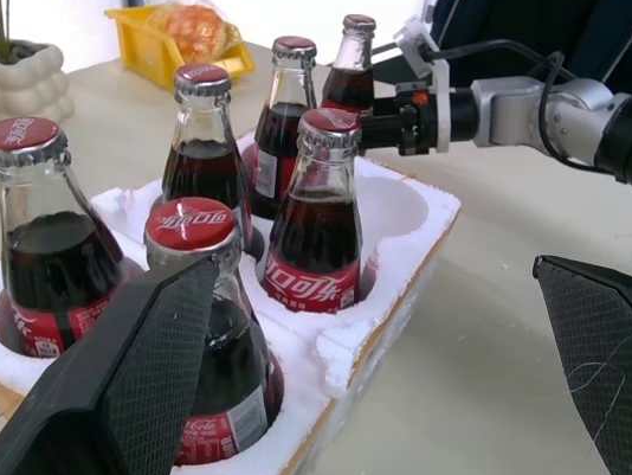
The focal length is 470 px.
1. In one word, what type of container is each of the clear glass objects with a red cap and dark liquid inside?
Bottle
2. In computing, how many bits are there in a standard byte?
Eight bits
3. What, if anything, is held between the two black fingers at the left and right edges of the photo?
Nothing is held between the two fingers, which are spread apart.
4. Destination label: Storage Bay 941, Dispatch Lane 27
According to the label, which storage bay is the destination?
Storage Bay 941
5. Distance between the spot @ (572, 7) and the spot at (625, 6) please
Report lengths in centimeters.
Roughly 8.1 cm.
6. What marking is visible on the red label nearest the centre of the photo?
The label bears large white Chinese characters.
